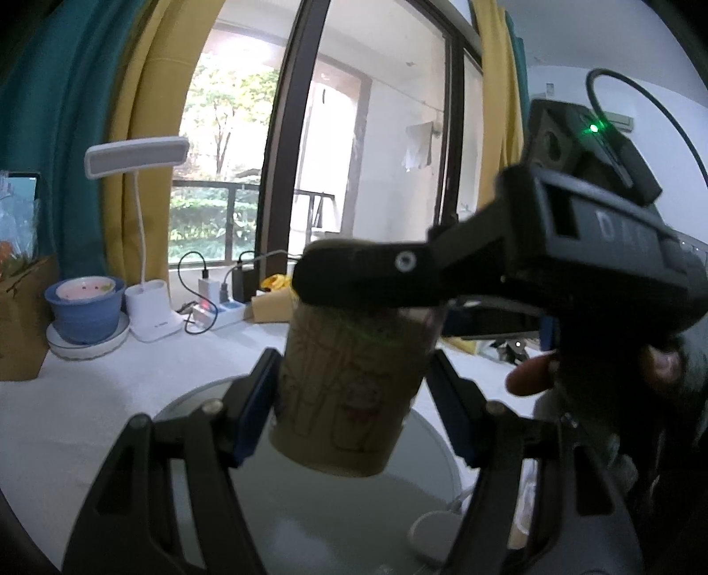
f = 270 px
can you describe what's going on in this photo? a black gripper is holding a pale, printed cup above a white table, with someone's hand visible on the right. behind it there's a desk lamp, a blue pot, and some plugs and cables by a window. yellow and teal curtains hang beside the glass, and there are green trees outside.
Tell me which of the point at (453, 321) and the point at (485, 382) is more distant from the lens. My answer is the point at (485, 382).
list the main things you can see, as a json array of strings ["gripper", "cup", "table", "desk lamp", "pot", "saucer", "cardboard box", "power strip", "cables", "curtains", "window", "railing", "trees", "hand"]
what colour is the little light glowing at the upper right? bright green
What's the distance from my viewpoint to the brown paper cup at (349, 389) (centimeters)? Maybe 8.3 cm.
